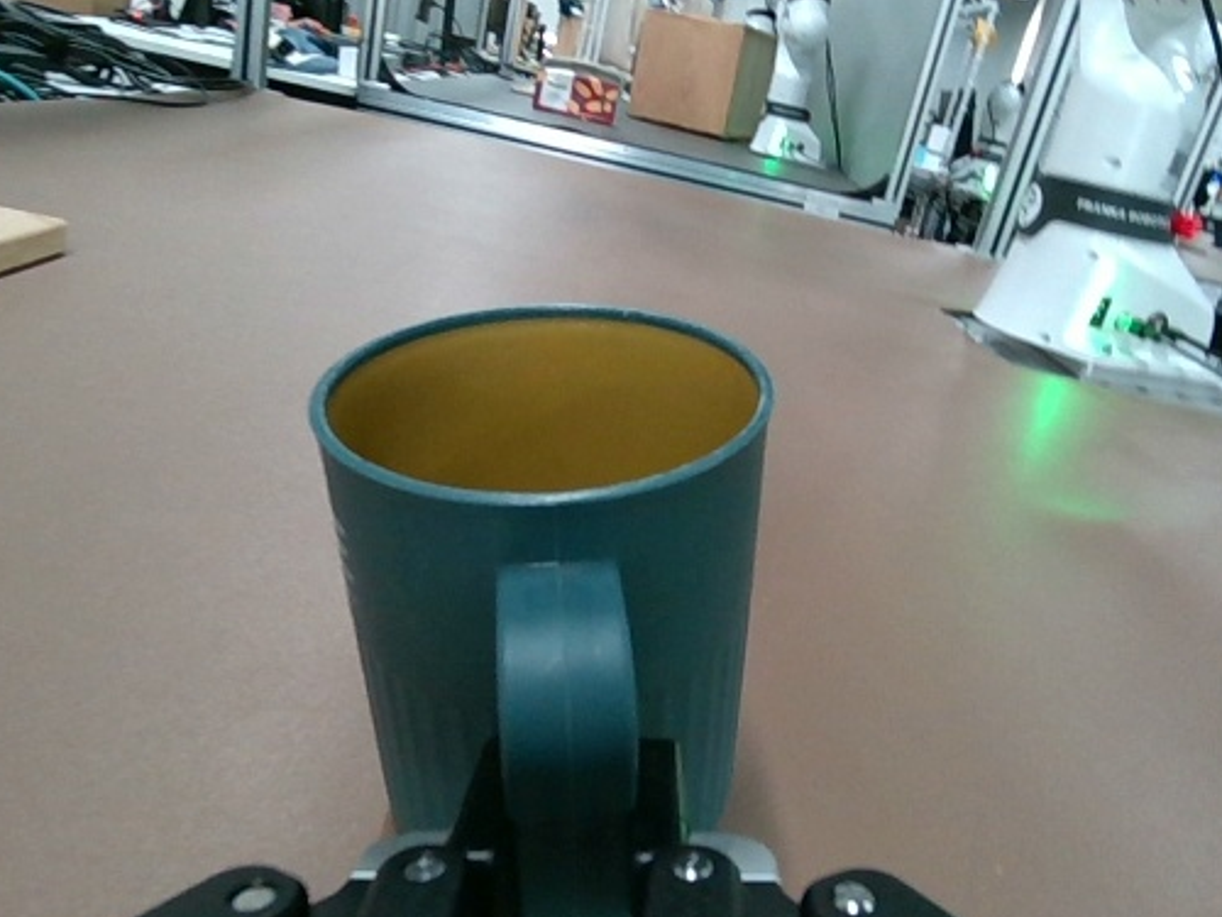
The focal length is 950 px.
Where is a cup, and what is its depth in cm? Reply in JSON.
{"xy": [546, 468], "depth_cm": 19.7}
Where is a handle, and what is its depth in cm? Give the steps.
Pixel: (563, 634)
Opposite edges: (504, 786), (634, 778)
Apparent span = √((634 − 504)² + (786 − 778)²) = 130 px
Physical span ≈ 1.6 cm
Depth = focal length × physical span ÷ apparent span = 950 × 1.6 ÷ 130 = 11.7 cm
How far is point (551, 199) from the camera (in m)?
1.058
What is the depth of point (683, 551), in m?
0.139
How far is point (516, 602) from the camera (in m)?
0.122
